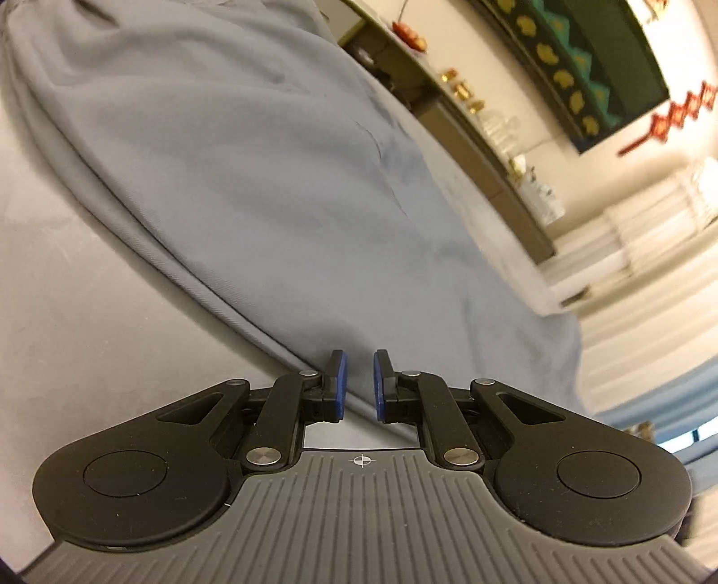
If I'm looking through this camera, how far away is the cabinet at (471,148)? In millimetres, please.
1533 mm

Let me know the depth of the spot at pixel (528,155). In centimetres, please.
186.2 cm

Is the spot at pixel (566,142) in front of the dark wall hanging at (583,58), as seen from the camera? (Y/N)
N

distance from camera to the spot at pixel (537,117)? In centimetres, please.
166.5 cm

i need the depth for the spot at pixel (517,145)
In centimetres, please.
182.9 cm

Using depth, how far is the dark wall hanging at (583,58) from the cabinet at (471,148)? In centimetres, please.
92.0 cm

